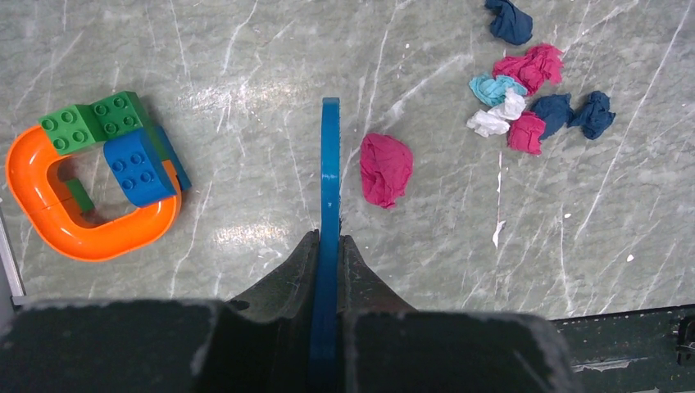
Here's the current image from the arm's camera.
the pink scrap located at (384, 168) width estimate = 2.0 inches
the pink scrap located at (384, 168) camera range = 13.0 inches
